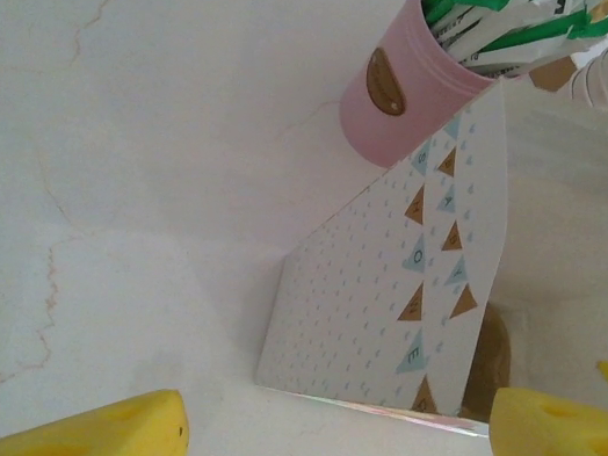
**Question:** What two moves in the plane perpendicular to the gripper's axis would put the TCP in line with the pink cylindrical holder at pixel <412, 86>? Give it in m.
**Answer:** 0.058 metres right; 0.029 metres up.

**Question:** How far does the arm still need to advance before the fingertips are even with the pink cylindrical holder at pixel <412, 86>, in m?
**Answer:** 0.293 metres.

